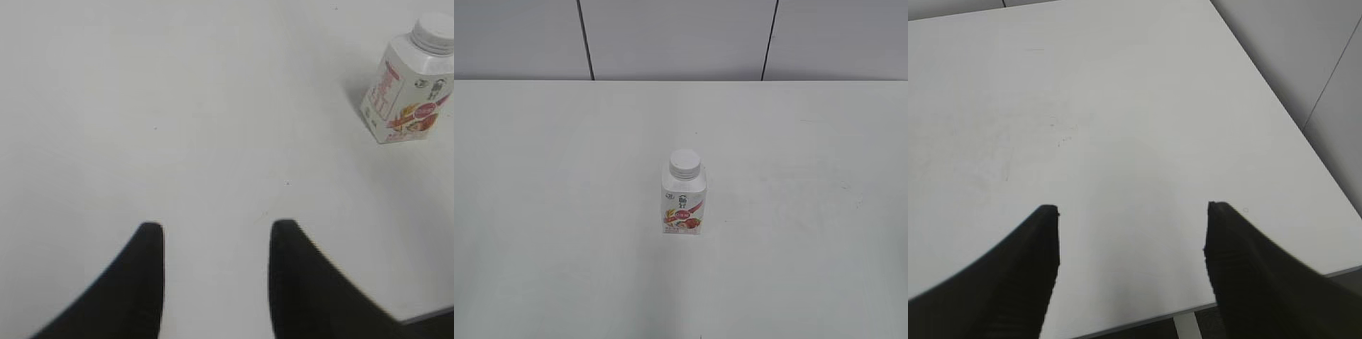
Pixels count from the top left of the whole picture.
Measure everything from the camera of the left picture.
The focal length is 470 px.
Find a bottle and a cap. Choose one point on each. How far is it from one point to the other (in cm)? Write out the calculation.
Bottle: pixel (410, 90), depth ≈ 34.1 cm
Cap: pixel (436, 33), depth ≈ 32.1 cm
Gap in the image plane ≈ 3.8 cm
Depth gap = 34.1 - 32.1 = 2.0 cm
Total distance = √(gap in the image plane² + depth gap²) = √(3.8² + 2.0²) = 4.3 cm
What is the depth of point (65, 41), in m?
0.46
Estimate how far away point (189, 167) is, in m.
0.36
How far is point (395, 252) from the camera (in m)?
0.32
